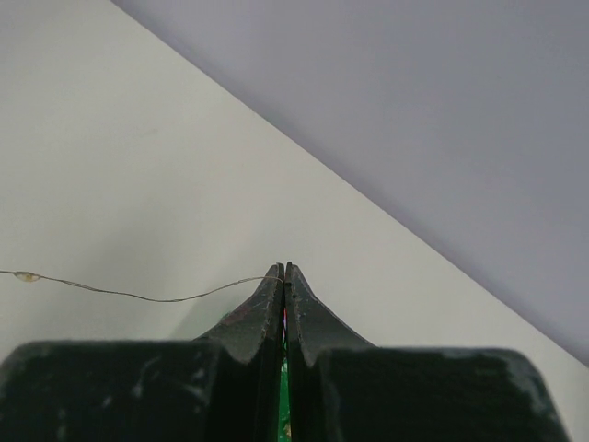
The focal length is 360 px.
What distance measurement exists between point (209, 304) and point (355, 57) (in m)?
0.267

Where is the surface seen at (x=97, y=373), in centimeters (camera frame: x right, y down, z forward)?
(-1.8, 1.3, 3.2)

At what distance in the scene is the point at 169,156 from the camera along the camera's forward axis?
36.8 centimetres

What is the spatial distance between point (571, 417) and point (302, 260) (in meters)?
0.419

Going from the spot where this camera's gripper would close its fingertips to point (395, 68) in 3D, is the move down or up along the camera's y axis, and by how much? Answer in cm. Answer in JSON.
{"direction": "up", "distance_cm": 16.0}

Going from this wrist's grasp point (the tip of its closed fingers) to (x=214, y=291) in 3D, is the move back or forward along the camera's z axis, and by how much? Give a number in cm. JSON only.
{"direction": "forward", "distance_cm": 19.3}

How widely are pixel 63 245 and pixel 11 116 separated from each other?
0.130 metres

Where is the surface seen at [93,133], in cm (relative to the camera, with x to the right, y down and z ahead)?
(-19.4, -8.7, 34.5)

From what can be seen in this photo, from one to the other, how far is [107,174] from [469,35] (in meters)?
0.333

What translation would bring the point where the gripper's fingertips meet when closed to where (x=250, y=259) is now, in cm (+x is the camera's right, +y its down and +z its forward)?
(-4.0, 1.5, 21.7)

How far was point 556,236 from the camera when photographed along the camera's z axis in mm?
377

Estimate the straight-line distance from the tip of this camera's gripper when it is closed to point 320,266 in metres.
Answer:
0.249

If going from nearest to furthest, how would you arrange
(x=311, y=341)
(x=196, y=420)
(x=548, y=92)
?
(x=196, y=420) < (x=311, y=341) < (x=548, y=92)

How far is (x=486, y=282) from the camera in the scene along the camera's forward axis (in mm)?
487

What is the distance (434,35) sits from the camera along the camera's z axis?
0.286 meters

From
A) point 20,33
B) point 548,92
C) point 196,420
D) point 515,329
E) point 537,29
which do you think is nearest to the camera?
point 196,420

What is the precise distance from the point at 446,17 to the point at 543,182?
181mm

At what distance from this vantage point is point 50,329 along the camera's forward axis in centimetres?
28.2

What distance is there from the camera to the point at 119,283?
31.2 centimetres

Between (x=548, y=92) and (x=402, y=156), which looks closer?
(x=548, y=92)

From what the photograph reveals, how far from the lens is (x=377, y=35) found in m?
0.308

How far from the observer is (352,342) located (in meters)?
0.073

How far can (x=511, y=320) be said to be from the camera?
48.0 cm

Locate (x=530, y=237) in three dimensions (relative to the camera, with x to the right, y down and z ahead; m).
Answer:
(0.261, 0.014, 0.395)

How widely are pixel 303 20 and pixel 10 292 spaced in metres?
0.338

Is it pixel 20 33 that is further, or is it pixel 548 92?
pixel 20 33

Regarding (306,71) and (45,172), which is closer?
(45,172)
